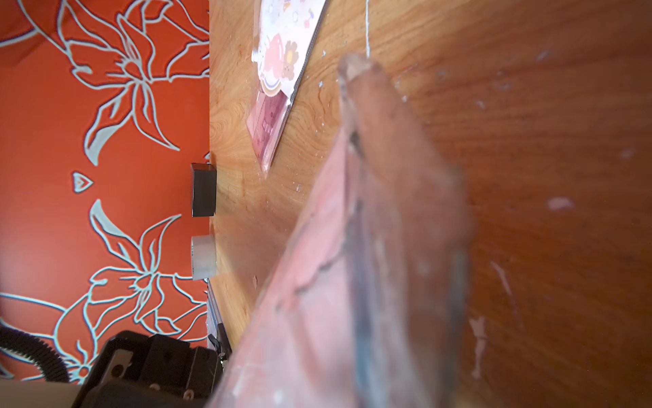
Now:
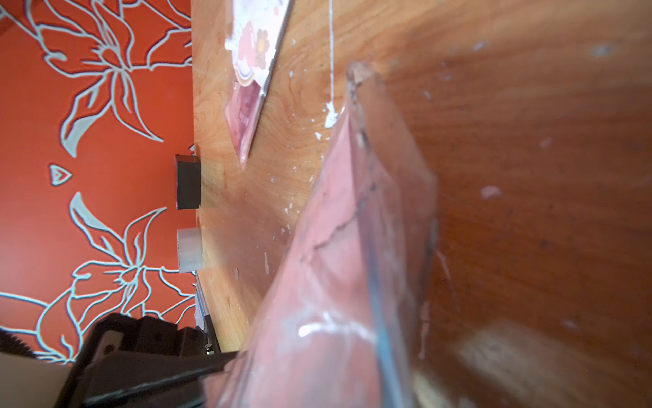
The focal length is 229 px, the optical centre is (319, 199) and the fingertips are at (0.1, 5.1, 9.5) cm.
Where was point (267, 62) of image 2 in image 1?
[295, 73]
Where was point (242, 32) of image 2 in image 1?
[269, 45]
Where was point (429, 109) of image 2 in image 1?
[483, 118]
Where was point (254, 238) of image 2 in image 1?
[275, 246]
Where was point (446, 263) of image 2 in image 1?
[506, 277]
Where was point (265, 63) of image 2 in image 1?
[293, 74]
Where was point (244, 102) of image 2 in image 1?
[269, 112]
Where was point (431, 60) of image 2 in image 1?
[485, 70]
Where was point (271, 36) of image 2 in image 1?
[300, 48]
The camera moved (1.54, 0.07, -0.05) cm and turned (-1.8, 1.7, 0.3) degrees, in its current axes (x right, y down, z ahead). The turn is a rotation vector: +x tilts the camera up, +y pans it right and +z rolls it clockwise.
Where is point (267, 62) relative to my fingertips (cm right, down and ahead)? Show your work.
In image 1: (295, 73)
Lens distortion: small
Without the rotation = (295, 73) rotated by (1.8, -1.7, -0.3) degrees = (287, 63)
Disparity in x = 287 - 267 = 20 px
Pixels from centre = 287 - 319 = -32 px
Depth = (focal length · move right - pixels from centre · move ahead) / disparity = (229 · 1.54 - (-32) · (-0.05)) / 20 = (352.66 - 1.6) / 20 = 351.06 / 20 = 17.6 cm
Right of the camera ≈ -4.0 cm
Down from the camera ≈ -9.8 cm
From the fingertips = (right, down, depth) - fingertips = (-4.0, -9.8, 17.6) - (0.1, 5.1, 9.5) = (-4.1, -14.9, 8.1) cm
Is that point where the fingertips would close? no
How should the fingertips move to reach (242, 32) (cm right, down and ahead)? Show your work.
In image 1: (269, 45)
Lens distortion: small
Without the rotation = (269, 45) rotated by (1.8, -1.7, -0.3) degrees = (260, 33)
Disparity in x = 260 - 242 = 18 px
Pixels from centre = 260 - 319 = -59 px
Depth = (focal length · move right - pixels from centre · move ahead) / disparity = (229 · 1.54 - (-59) · (-0.05)) / 18 = (352.66 - 2.95) / 18 = 349.71 / 18 = 19.4 cm
Right of the camera ≈ -6.5 cm
Down from the camera ≈ -13.2 cm
From the fingertips = (right, down, depth) - fingertips = (-6.5, -13.2, 19.4) - (0.1, 5.1, 9.5) = (-6.6, -18.3, 9.9) cm
Is that point where the fingertips would close? no
